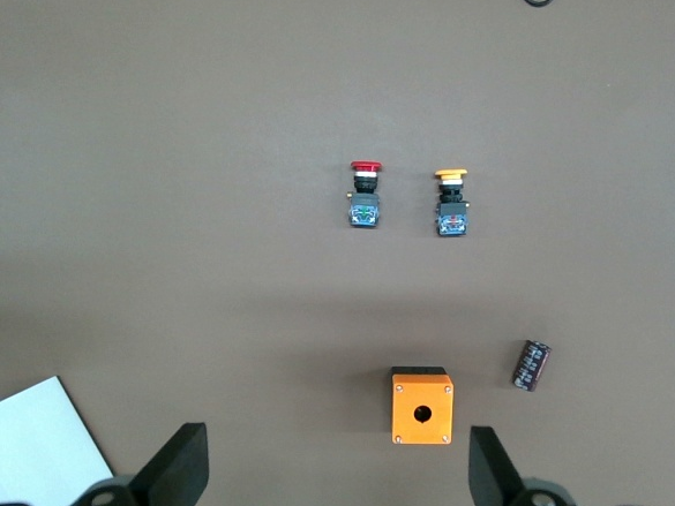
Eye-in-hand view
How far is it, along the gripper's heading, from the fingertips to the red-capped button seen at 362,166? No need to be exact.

39cm

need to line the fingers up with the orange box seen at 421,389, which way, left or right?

right

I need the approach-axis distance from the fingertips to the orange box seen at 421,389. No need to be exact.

36cm

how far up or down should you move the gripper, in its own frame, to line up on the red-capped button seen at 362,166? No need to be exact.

15cm up

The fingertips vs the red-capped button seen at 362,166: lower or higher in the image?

lower

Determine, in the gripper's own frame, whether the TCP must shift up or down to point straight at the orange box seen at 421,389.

down

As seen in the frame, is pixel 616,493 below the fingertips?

yes

